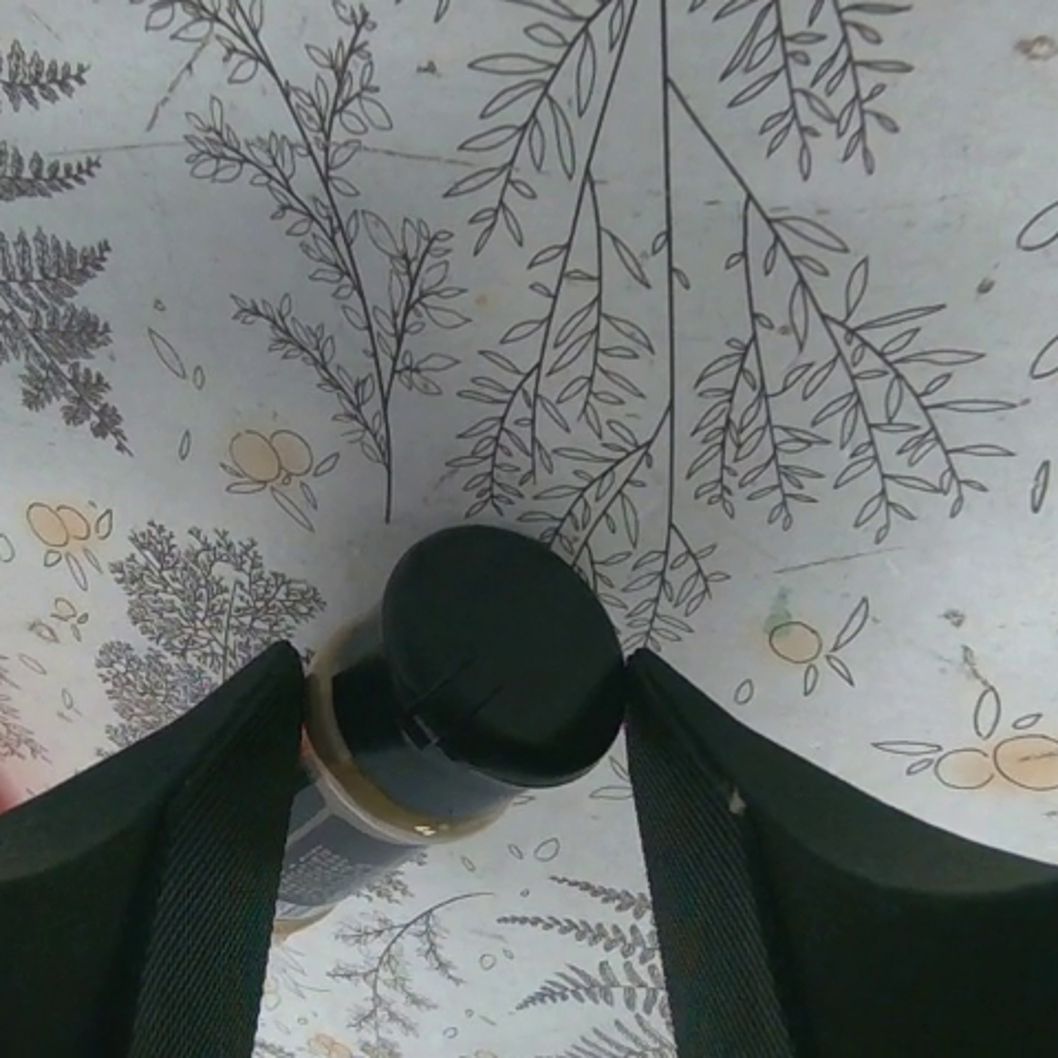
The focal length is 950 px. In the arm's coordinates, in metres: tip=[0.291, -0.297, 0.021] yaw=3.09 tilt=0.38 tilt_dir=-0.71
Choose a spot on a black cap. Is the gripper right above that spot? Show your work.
Black cap: at (505, 660)
Spot straight below the gripper: (467, 657)
Offset right in the image ≈ 0.008 m
Offset up in the image ≈ 0.012 m
Image right, in the arm's axes = (cos(yaw), sin(yaw)) = (cos(3.09), sin(3.09)) = (-0.999, 0.052)
Image up, in the arm's axes = (-sin(yaw), cos(yaw)) = (-0.052, -0.999)
Move = offset right · image right + offset up · image up = 0.008 · (-0.999, 0.052) + 0.012 · (-0.052, -0.999) = (-0.009, -0.012) m
Goal = tip + move = (0.291, -0.297) + (-0.009, -0.012) = (0.282, -0.309) m
Length of the move = √((-0.009)² + (-0.012)²) = 0.015 m
Lined up (within 0.02 m)? 0.015 < 0.02, so yes
